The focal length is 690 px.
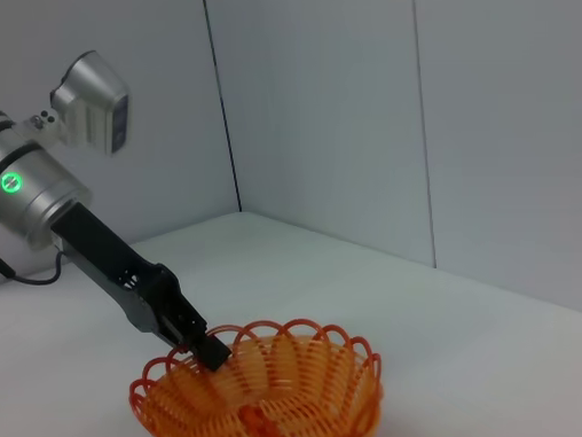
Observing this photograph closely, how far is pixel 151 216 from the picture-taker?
931mm

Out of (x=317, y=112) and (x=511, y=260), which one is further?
(x=317, y=112)

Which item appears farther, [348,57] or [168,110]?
[168,110]

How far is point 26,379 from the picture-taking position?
58.1 centimetres

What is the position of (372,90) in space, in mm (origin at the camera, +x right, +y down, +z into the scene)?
(81, -127, 686)

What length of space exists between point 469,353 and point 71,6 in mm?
625

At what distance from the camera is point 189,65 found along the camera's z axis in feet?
3.066

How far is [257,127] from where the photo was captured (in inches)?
35.45

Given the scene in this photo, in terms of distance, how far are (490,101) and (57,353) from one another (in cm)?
43.2

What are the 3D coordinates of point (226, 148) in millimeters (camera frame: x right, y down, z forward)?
(-92, -100, 987)

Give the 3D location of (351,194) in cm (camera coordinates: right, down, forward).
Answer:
(6.7, -2.7, 76.9)

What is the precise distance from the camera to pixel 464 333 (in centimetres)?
54.1

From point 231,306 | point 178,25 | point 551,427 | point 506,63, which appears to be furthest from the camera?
point 178,25

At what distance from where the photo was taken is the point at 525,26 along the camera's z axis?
0.524m

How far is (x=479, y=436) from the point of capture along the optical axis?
16.39 inches

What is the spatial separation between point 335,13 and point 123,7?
31.2 cm

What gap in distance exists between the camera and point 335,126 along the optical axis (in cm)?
75.7

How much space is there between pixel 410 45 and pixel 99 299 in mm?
408

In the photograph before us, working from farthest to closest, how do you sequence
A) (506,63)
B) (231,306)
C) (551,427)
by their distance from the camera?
(231,306) → (506,63) → (551,427)

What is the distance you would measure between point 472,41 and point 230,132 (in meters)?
0.462

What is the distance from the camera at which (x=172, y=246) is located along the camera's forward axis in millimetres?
884

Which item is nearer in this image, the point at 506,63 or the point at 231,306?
the point at 506,63

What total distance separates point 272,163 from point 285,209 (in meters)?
0.062
